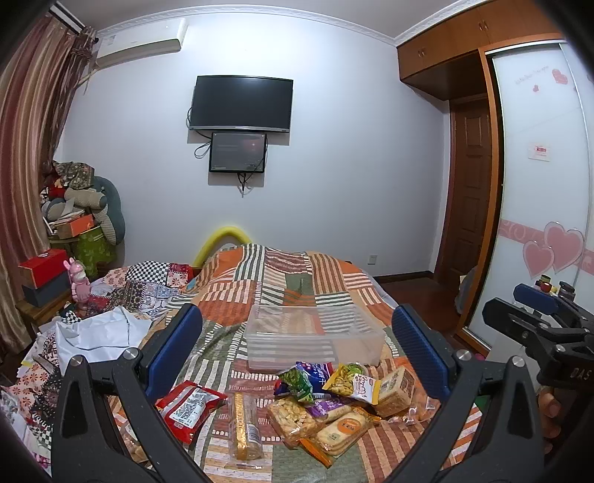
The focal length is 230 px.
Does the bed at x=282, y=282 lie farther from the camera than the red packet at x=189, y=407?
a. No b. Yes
b
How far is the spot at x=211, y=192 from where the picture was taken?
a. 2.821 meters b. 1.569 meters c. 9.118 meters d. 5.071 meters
b
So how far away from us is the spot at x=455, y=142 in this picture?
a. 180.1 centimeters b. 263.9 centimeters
a
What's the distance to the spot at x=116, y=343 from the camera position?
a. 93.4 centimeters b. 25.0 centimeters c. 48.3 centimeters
c
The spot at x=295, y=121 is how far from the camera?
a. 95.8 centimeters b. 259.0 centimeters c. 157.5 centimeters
c
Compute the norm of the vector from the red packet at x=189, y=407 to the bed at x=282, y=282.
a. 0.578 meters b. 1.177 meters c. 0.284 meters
a
